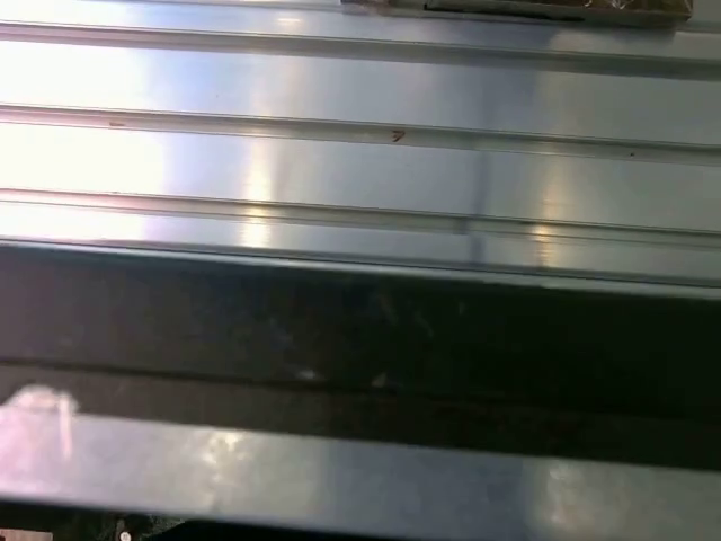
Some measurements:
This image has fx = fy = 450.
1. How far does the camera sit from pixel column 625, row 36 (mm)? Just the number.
211
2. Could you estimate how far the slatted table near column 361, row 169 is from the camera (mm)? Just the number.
215
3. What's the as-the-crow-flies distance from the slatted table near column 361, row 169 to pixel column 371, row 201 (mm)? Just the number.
16
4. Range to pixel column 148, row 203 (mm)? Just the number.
214
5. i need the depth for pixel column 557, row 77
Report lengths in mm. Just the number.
213
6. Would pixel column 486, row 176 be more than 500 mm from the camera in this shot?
Nope
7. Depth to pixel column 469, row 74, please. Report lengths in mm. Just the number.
214
